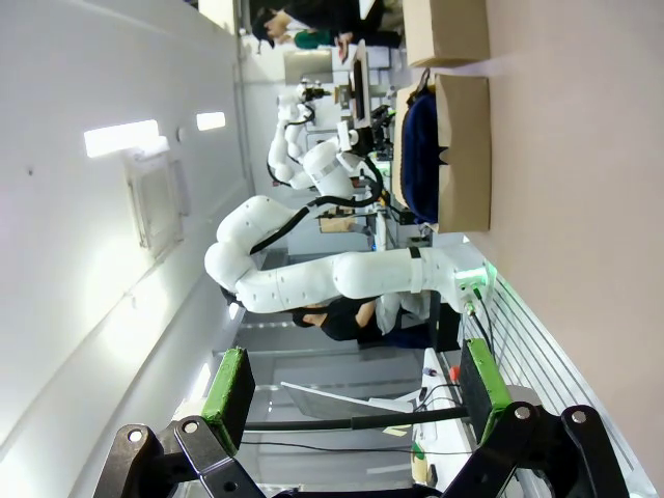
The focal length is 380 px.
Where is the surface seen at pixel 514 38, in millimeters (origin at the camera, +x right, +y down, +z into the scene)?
(231, -278, 384)

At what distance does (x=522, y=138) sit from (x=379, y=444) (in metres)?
3.710

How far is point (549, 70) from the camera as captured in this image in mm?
326

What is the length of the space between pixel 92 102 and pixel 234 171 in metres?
2.665

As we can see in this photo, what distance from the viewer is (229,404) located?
10.3cm

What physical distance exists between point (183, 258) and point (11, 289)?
1.840 m

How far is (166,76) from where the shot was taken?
2.798 metres

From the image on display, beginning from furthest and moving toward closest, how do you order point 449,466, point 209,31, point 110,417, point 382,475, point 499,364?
point 209,31, point 382,475, point 110,417, point 449,466, point 499,364

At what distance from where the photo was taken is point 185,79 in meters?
3.158

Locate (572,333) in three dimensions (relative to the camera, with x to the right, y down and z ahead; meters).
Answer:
(0.253, 0.081, 0.338)

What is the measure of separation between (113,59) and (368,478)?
4070 mm

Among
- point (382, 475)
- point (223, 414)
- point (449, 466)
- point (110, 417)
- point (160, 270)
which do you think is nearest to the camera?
point (223, 414)

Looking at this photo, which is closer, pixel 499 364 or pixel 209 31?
pixel 499 364

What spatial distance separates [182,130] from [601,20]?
3.473 m

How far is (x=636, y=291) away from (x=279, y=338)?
16.281 ft

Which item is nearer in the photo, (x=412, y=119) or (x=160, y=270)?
(x=412, y=119)

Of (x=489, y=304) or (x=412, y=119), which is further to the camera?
(x=489, y=304)

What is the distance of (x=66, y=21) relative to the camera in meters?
1.499

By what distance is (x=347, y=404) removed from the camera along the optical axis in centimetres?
96.7

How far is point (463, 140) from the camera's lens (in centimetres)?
51.5

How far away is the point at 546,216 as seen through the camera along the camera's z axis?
0.384 m

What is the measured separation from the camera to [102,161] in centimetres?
203.9

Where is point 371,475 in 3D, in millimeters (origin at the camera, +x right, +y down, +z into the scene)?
(372, 2062, 3143)
